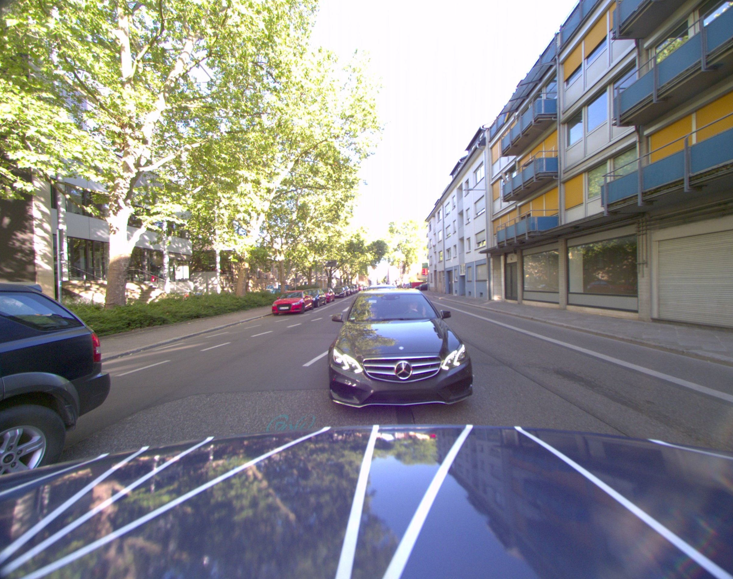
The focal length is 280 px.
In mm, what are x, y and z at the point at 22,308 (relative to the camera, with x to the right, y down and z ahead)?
(-2995, 168, 2535)

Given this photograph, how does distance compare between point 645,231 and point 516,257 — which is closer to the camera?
point 645,231

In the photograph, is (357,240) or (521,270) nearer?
(521,270)

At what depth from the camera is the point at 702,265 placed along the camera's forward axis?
7.12 metres

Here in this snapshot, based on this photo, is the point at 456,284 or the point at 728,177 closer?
the point at 728,177

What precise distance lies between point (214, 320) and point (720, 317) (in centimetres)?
1862

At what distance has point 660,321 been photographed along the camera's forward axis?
8.29 meters

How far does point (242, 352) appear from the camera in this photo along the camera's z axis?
7.59 m

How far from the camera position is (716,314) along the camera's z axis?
6.86m

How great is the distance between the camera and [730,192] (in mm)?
6149

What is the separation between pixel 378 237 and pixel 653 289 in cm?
5073

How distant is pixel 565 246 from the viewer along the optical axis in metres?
12.4

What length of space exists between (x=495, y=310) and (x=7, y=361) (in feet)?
54.5

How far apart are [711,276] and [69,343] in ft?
41.5

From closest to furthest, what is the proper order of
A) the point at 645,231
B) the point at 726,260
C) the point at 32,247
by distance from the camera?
the point at 726,260
the point at 645,231
the point at 32,247

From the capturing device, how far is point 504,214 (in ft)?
60.4

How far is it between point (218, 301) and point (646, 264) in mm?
19563

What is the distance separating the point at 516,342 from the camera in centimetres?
769

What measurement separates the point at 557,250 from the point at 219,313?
17775 millimetres

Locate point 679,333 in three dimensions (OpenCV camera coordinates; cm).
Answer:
(879, 123, 742)

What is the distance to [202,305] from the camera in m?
15.1

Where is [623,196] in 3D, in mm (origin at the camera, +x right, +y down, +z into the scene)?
(7608, -2758, 7849)

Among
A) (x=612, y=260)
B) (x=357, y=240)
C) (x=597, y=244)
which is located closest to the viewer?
(x=597, y=244)
